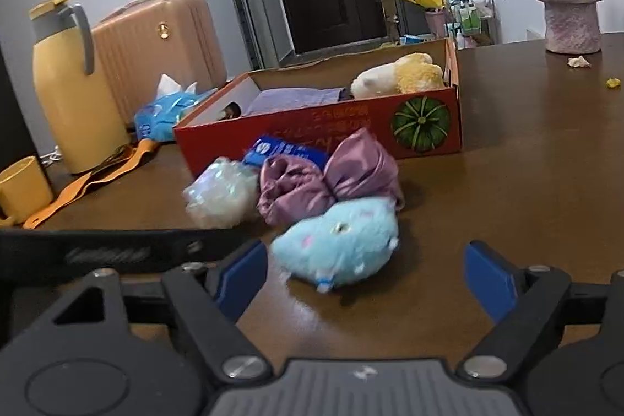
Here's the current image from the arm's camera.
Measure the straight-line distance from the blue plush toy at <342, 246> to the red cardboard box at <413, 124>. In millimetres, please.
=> 176
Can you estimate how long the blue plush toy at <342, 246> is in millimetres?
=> 82
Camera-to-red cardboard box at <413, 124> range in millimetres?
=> 397
